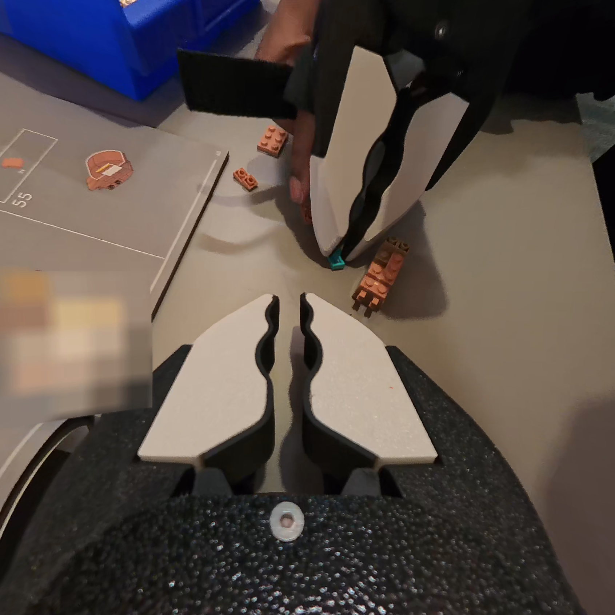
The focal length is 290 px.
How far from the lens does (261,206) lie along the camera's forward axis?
0.195 m

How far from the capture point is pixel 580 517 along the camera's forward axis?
0.154 metres

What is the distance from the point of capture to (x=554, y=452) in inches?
6.51

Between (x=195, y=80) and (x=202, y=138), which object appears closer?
(x=195, y=80)

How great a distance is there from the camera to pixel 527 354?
188 mm

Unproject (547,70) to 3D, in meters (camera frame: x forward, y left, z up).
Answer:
(0.271, -0.201, 0.199)

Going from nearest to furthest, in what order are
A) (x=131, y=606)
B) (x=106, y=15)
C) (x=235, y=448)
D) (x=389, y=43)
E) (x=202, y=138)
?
(x=131, y=606), (x=235, y=448), (x=389, y=43), (x=106, y=15), (x=202, y=138)

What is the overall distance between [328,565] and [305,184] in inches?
6.67

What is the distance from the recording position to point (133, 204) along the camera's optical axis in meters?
0.173

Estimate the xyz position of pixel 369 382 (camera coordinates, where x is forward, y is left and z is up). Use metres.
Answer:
(0.081, -0.017, -0.021)

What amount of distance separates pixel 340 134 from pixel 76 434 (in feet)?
0.572

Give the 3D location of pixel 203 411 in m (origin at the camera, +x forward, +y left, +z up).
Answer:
(0.070, 0.026, -0.026)

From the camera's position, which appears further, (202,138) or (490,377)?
(202,138)

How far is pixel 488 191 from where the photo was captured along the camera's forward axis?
243 millimetres

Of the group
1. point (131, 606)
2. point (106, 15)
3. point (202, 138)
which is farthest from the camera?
point (202, 138)

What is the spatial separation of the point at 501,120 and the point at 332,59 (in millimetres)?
239

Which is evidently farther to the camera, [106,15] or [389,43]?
[106,15]

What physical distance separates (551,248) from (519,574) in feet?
0.816

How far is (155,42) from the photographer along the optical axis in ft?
0.589

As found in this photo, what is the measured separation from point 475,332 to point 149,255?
0.657 feet

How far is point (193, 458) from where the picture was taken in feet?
0.194

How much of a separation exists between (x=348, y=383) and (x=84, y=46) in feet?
0.862

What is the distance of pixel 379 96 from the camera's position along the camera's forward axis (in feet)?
0.444
